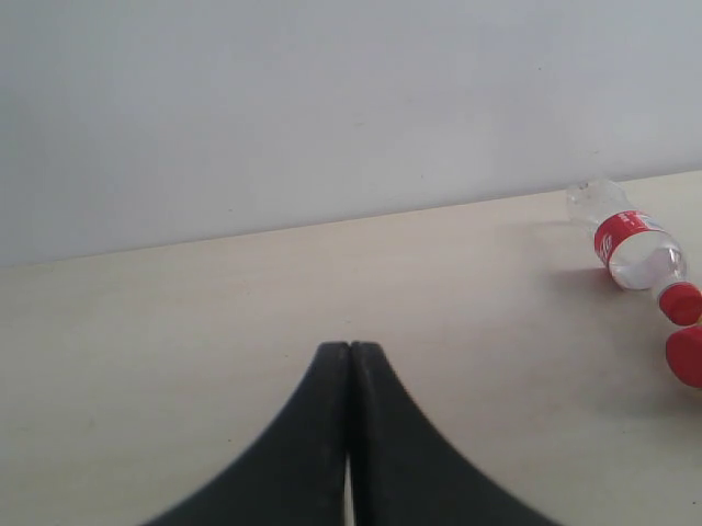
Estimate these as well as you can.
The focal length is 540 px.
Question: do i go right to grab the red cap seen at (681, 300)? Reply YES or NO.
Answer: YES.

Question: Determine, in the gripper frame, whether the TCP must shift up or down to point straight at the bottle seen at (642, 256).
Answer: Down.

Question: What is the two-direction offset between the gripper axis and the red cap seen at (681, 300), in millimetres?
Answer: Right by 242 mm, down by 111 mm.

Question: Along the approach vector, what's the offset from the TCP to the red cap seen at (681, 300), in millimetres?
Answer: 257 mm.

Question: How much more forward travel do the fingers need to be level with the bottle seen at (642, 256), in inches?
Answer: 13.4 in.

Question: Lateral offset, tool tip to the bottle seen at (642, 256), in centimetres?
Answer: Right by 25.5 cm.

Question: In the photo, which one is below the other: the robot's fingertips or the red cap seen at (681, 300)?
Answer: The robot's fingertips.

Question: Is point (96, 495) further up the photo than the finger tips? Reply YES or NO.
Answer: NO.

